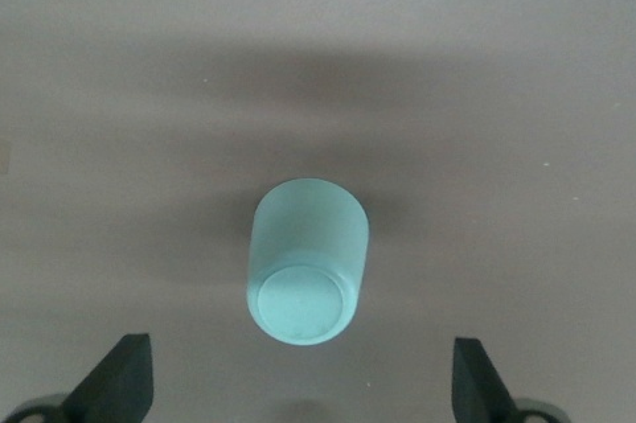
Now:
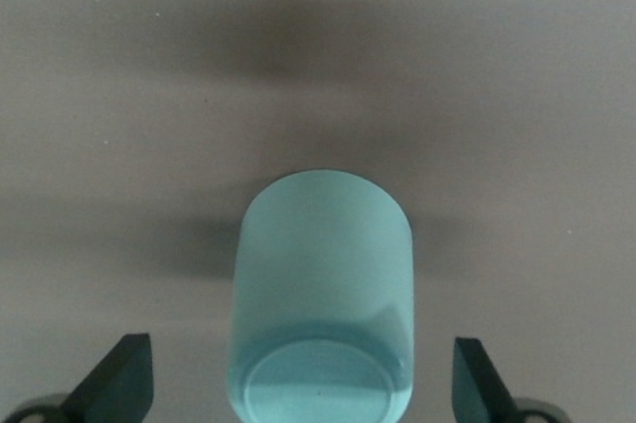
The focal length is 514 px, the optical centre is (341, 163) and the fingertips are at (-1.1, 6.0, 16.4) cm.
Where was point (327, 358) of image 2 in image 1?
[305, 278]
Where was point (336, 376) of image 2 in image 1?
[311, 289]
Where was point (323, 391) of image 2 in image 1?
[303, 300]
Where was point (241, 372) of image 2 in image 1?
[256, 287]
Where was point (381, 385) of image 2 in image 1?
[337, 295]
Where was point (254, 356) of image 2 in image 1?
[264, 276]
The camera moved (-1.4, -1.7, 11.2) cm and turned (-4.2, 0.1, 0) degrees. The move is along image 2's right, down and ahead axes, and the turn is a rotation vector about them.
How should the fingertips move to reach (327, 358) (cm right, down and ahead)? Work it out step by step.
Match in image 1: (305, 278)
Lens distortion: small
With the camera's turn undone = (305, 278) rotated by (4.2, -0.1, 0) degrees = (305, 239)
Disparity in y = 239 - 358 = -119 px
Pixels from centre = 239 - 163 = 76 px
Depth = (focal length × move down - pixels from centre × move ahead) / disparity = (514 × (-1.7) - 76 × 11.2) / (-119) = (-873.8 - 851.2) / (-119) = -1725 / (-119) = 14.5 cm
Right of the camera = (x - centre x) × depth / focal length = (327 - 341) × 14.5 / 514 = -0.4 cm
Down from the camera = (y - centre y) × depth / focal length = (358 - 163) × 14.5 / 514 = 5.5 cm
From the fingertips = (right, down, depth) - fingertips = (-0.4, 5.5, 14.5) - (-1.1, 6.0, 16.4) = (0.7, -0.5, -1.9) cm
Between the fingers? yes
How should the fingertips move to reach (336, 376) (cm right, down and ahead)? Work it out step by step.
Match in image 1: (311, 289)
Lens distortion: small
With the camera's turn undone = (311, 289) rotated by (4.2, -0.1, 0) degrees = (311, 250)
Disparity in y = 250 - 376 = -126 px
Pixels from centre = 250 - 163 = 87 px
Depth = (focal length × move down - pixels from centre × move ahead) / disparity = (514 × (-1.7) - 87 × 11.2) / (-126) = (-873.8 - 974.4) / (-126) = -1848.2 / (-126) = 14.7 cm
Right of the camera = (x - centre x) × depth / focal length = (336 - 341) × 14.7 / 514 = -0.1 cm
Down from the camera = (y - centre y) × depth / focal length = (376 - 163) × 14.7 / 514 = 6.1 cm
From the fingertips = (right, down, depth) - fingertips = (-0.1, 6.1, 14.7) - (-1.1, 6.0, 16.4) = (1.0, 0.1, -1.7) cm
Between the fingers? yes
